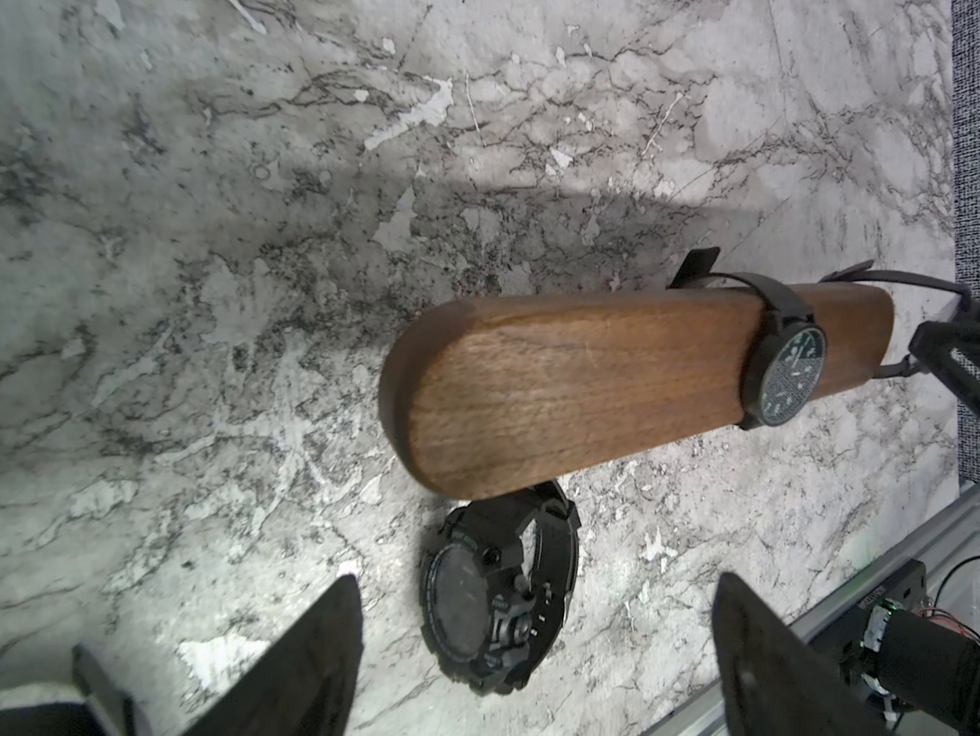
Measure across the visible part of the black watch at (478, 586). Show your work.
Physical span ≈ 6.7 cm
Edges: (421, 585), (573, 588)
Span in pixels = sqrt((573 - 421)^2 + (588 - 585)^2) = 152 px
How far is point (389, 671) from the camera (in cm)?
18.2
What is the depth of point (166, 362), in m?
0.144
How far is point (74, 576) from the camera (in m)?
0.133
